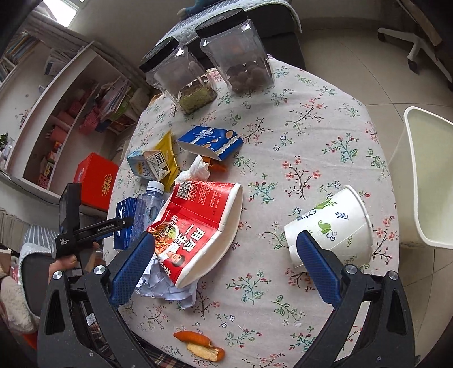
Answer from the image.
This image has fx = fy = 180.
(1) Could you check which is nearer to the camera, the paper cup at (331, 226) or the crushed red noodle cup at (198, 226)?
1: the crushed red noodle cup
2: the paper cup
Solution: 2
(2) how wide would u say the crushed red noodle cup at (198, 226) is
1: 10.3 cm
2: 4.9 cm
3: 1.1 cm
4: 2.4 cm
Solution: 1
